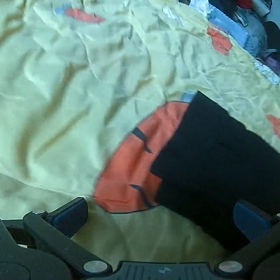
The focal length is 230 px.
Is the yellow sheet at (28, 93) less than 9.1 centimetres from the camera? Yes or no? No
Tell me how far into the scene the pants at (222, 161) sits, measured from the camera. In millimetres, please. 222 millimetres
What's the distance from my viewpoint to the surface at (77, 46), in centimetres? 26.9 centimetres
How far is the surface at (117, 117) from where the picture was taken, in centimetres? 22.7 centimetres
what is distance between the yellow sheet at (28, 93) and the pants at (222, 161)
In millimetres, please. 202 millimetres
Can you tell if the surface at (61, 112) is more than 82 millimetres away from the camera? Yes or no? Yes
